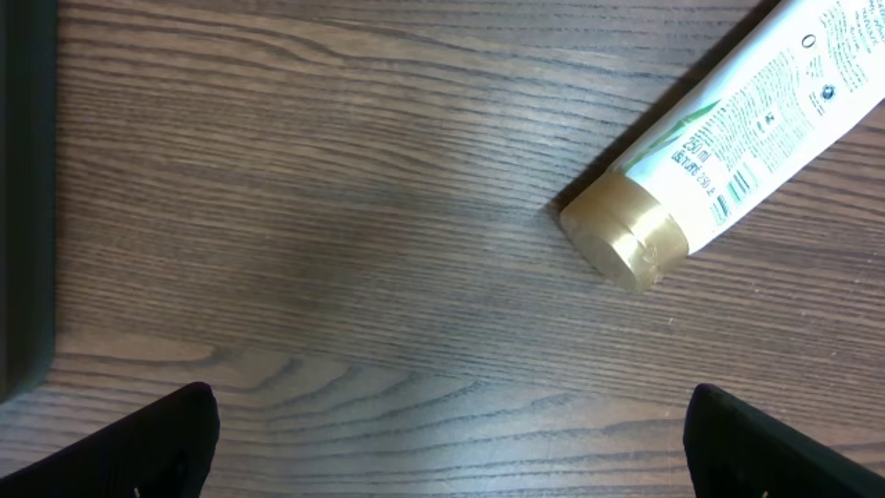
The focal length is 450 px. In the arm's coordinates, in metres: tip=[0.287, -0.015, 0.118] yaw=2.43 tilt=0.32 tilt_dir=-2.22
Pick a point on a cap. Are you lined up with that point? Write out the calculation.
Cap: at (622, 228)
Where the gripper would land: (448, 283)
Offset right in the image ≈ 0.066 m
Offset up in the image ≈ 0.032 m
Image right, in the arm's axes = (cos(yaw), sin(yaw)) = (cos(2.43), sin(2.43)) = (-0.757, 0.653)
Image up, in the arm's axes = (-sin(yaw), cos(yaw)) = (-0.653, -0.757)
Move = offset right × image right + offset up × image up = 0.066 × (-0.757, 0.653) + 0.032 × (-0.653, -0.757) = (-0.071, 0.019) m
Target = tip + move = (0.287, -0.015) + (-0.071, 0.019) = (0.216, 0.004) m
Length of the move = √((-0.071)² + 0.019²) = 0.073 m
Lined up (within 0.02 m)? 0.073 ≥ 0.02, so no
